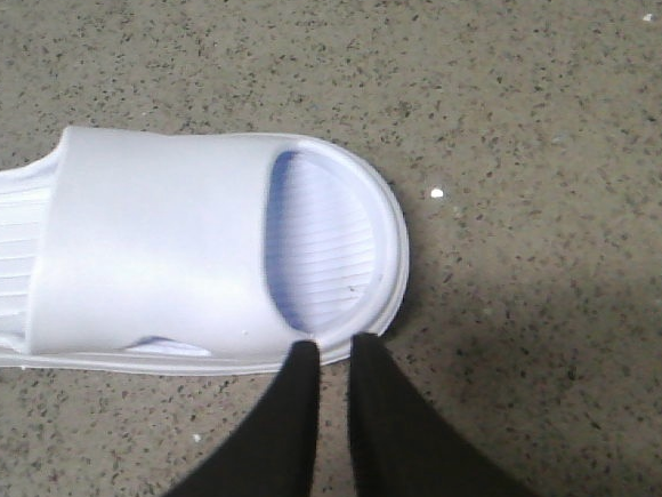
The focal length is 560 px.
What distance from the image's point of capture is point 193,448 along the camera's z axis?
0.707 feet

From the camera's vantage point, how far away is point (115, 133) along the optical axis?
0.220m

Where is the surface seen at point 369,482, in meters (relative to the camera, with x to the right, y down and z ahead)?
(0.006, 0.038, 0.093)

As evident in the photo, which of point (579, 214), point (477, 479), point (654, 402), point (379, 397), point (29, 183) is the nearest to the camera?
point (477, 479)

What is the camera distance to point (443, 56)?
25.4 cm

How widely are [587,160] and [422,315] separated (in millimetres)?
90

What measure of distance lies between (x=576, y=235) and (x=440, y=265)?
52 mm

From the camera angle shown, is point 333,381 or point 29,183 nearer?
point 333,381

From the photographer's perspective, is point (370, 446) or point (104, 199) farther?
point (104, 199)

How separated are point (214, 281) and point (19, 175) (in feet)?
0.433

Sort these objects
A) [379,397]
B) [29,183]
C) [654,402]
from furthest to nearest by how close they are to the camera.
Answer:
[29,183] > [654,402] > [379,397]

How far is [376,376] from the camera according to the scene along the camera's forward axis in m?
0.095

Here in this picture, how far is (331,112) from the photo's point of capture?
0.842 ft

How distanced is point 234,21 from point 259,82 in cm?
4.4

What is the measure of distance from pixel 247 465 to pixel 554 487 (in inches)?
5.86

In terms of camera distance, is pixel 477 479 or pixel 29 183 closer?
pixel 477 479

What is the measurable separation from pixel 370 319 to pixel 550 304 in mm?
68

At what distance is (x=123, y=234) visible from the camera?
193mm

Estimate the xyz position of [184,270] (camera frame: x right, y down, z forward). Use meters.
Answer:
(-0.050, 0.007, 0.190)

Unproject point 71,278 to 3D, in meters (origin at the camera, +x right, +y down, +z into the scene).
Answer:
(-0.086, 0.010, 0.187)

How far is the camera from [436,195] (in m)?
0.230

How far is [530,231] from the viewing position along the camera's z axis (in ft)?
0.710

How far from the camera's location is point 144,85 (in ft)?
0.945
